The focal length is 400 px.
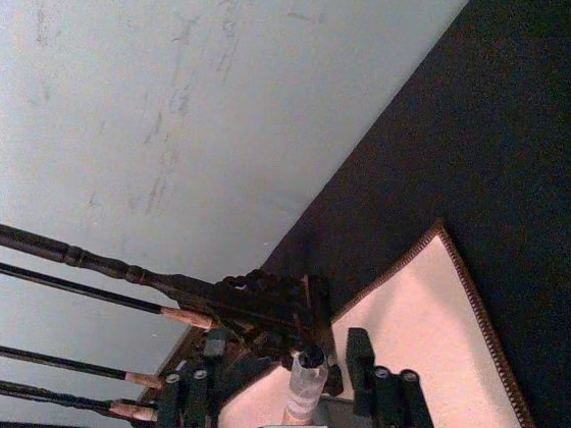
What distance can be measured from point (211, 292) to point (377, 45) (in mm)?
240

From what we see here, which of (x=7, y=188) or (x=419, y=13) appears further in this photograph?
(x=7, y=188)

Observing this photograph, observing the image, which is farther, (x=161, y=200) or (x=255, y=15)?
(x=161, y=200)

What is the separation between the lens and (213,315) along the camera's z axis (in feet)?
0.95

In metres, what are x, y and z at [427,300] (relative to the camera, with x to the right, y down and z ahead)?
(0.086, 0.053, 0.247)

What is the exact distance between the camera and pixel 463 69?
28.7 centimetres

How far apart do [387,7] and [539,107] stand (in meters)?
0.15

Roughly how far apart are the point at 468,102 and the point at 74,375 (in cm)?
81.8

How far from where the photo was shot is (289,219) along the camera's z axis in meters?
0.47

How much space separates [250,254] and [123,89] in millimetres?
253

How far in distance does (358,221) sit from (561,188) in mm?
170

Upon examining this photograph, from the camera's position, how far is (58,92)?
347 mm

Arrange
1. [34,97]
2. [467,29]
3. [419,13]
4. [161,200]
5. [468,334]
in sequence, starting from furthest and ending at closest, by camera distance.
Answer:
[161,200], [34,97], [419,13], [467,29], [468,334]

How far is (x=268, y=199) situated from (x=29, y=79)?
253 millimetres

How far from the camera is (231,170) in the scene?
1.376 ft

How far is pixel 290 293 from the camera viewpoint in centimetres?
33.7

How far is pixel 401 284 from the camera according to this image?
0.891 feet

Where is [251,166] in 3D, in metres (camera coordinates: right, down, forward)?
(-0.036, -0.049, 0.417)

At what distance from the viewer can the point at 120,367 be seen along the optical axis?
73.5 centimetres

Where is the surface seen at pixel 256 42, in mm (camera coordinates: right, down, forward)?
(-24, -140, 327)

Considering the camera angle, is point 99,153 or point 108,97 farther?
point 99,153

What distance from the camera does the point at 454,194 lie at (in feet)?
0.85

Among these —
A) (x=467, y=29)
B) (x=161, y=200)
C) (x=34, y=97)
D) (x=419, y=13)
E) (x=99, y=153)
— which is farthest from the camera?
(x=161, y=200)
